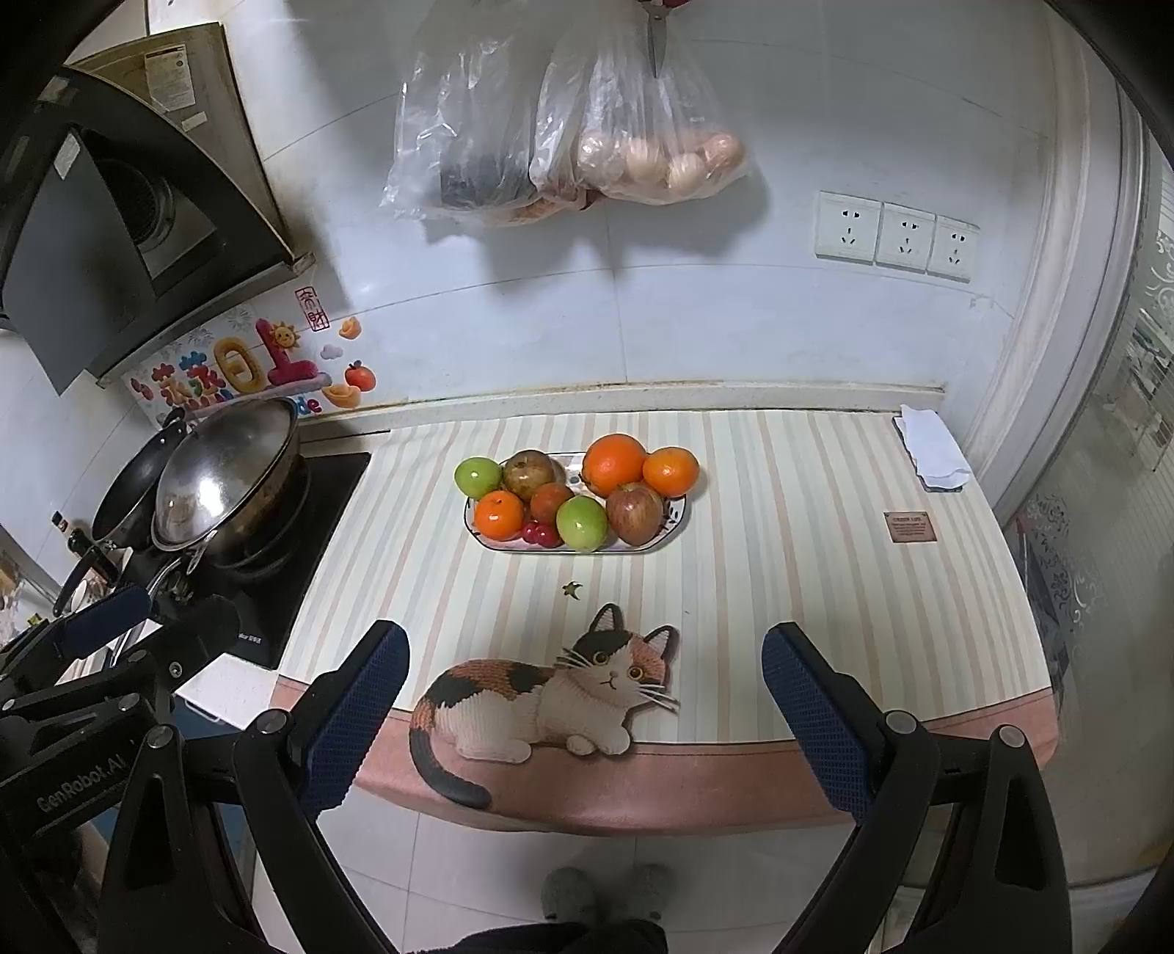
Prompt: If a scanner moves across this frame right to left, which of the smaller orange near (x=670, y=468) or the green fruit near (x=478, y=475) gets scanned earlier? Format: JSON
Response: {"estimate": "the smaller orange"}

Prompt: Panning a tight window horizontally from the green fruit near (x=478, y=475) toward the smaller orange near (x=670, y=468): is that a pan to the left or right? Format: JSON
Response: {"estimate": "right"}

